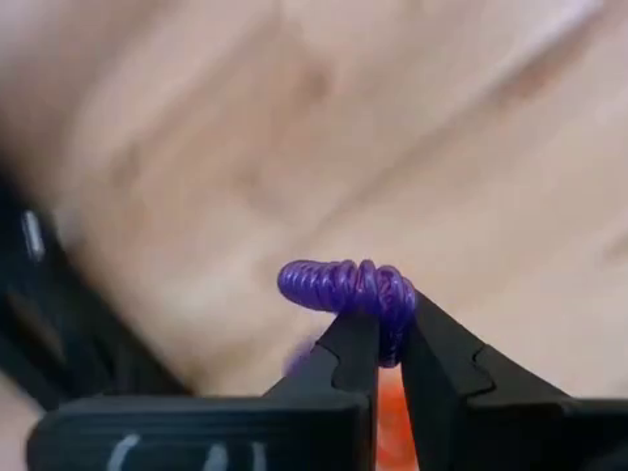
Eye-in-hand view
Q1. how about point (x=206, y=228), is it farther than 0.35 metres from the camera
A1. no

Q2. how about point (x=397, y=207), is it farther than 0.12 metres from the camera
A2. yes

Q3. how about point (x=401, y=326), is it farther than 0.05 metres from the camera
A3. yes

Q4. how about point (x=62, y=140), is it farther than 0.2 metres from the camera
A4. yes

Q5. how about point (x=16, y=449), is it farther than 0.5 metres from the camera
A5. no

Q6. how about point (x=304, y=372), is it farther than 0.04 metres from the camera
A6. yes

